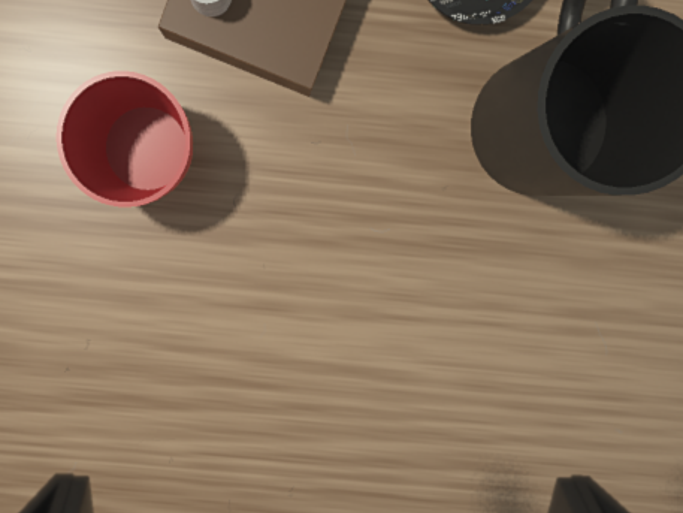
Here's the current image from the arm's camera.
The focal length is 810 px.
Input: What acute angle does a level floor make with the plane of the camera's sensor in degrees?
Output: 6
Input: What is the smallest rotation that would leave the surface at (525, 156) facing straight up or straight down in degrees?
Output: 90
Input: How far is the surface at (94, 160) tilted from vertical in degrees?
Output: 7
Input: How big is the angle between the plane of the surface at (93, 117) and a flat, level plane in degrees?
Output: 84
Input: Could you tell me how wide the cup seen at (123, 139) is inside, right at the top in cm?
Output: 5.1
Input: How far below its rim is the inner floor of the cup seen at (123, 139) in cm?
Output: 6.2
